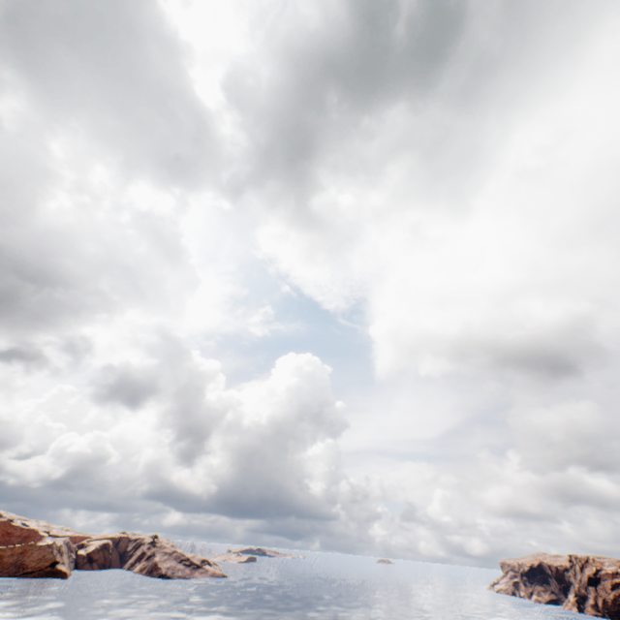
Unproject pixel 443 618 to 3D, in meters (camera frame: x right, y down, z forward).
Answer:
(32.66, 75.64, 76.00)

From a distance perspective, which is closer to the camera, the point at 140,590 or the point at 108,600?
the point at 108,600

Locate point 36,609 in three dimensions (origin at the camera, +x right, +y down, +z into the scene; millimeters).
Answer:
(-49079, 53770, 55594)

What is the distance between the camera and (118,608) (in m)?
60.4

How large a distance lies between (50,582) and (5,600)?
2437cm

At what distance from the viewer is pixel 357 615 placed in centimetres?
7169

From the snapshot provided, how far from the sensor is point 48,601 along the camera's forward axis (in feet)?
203

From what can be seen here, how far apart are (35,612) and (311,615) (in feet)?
171

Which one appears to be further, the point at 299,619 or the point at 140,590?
the point at 140,590

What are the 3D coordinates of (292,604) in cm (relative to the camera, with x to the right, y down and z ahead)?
(-450, 7386, 7788)

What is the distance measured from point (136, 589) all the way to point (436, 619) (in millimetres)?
75206

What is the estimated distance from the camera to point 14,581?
76.6 meters

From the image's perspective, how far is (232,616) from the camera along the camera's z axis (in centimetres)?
6169

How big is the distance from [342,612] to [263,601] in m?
20.2

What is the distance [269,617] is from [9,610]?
46.3 meters

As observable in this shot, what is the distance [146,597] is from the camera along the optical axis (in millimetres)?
72125

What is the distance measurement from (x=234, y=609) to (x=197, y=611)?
28.6 feet

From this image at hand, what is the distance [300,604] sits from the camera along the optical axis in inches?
3059

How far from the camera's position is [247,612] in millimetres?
65875

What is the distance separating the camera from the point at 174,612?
61.1 meters
